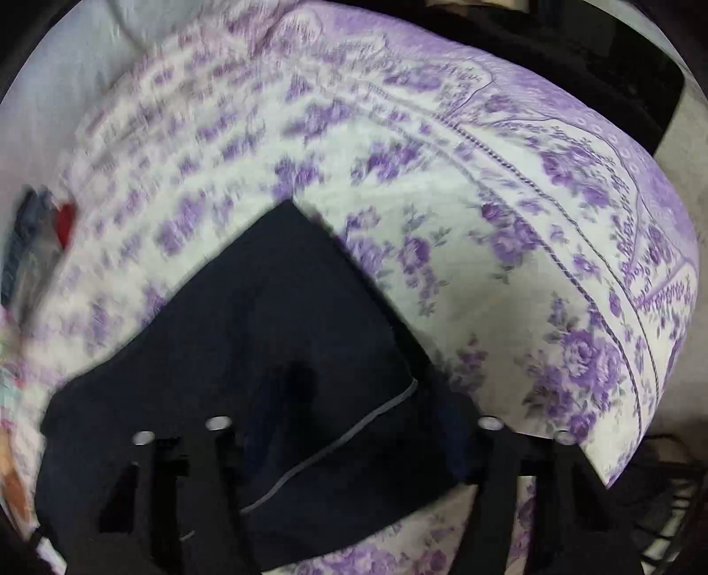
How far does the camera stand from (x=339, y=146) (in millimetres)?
194

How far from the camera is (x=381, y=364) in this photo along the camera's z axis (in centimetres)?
12.5

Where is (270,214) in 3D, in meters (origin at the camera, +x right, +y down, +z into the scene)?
(-0.058, -0.058, 0.172)

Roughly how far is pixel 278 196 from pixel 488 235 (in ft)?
0.48

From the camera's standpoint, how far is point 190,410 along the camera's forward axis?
0.13 m

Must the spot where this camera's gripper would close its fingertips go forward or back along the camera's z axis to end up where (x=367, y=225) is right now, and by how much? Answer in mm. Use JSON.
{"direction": "forward", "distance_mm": 32}

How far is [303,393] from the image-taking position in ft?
0.41

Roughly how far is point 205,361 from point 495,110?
317 millimetres

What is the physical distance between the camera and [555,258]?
0.435ft

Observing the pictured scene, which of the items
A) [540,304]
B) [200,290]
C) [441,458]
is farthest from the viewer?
[200,290]

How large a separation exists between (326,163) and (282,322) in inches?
4.99

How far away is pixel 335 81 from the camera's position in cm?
24.2

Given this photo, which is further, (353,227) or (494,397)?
(353,227)

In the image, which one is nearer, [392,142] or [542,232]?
[542,232]

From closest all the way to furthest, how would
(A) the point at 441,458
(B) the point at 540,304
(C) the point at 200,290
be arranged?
(A) the point at 441,458 < (B) the point at 540,304 < (C) the point at 200,290

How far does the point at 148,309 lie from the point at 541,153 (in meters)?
0.36

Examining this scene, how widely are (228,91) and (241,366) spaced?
1.430 ft

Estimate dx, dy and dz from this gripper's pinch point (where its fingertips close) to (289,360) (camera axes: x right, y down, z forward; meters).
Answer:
(-0.035, -0.006, 0.003)

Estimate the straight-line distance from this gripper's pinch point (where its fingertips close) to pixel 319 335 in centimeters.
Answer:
2.8

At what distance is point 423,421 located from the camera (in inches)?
4.37

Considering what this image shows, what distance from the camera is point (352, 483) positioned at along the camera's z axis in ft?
0.35

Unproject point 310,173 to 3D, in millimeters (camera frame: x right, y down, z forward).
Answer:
(-35, -95, 188)

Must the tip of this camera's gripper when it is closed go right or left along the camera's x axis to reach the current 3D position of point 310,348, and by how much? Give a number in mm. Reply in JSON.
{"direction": "left", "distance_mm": 24}

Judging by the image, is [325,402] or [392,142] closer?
[325,402]

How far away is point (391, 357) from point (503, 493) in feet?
0.28

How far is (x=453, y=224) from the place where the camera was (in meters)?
0.15

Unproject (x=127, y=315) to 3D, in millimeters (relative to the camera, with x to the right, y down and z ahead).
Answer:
(-218, 15, 190)
